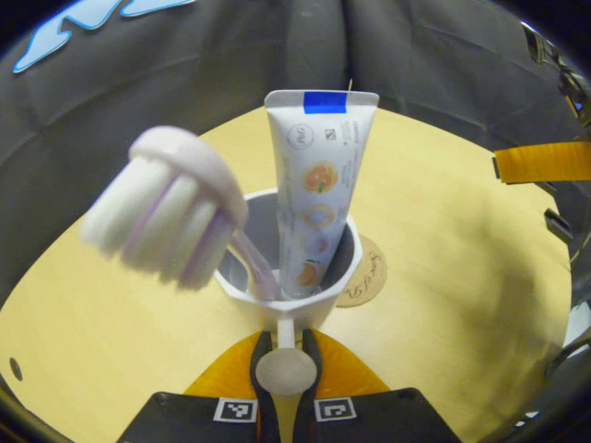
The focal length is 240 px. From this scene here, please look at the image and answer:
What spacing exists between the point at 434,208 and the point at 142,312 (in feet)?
1.396

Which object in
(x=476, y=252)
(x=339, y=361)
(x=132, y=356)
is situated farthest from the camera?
(x=476, y=252)

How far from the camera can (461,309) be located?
0.725ft

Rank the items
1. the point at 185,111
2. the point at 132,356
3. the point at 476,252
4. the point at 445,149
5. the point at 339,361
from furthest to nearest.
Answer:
the point at 445,149 → the point at 185,111 → the point at 476,252 → the point at 132,356 → the point at 339,361

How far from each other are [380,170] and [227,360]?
1.254ft

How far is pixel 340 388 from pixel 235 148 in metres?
0.429

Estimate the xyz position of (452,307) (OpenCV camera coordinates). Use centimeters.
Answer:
(19.0, 11.2, 22.4)

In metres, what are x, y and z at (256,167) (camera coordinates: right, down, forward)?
(-0.061, -0.099, 0.372)

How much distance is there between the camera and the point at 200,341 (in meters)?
0.193

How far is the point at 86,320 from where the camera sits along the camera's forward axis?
18.2 cm

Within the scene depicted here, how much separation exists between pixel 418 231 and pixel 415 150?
0.804 feet

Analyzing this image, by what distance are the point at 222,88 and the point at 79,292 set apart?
0.487m

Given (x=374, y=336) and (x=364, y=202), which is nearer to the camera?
(x=374, y=336)

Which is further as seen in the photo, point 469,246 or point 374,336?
point 469,246

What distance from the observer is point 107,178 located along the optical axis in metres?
0.319

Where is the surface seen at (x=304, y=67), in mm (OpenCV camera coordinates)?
(33, -500, 554)

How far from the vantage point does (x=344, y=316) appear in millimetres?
220

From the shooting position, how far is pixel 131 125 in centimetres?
30.9

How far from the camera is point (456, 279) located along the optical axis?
249mm

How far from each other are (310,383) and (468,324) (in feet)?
0.836

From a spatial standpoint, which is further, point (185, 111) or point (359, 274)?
point (185, 111)

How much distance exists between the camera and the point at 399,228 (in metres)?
0.301

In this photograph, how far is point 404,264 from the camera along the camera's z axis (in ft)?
0.867
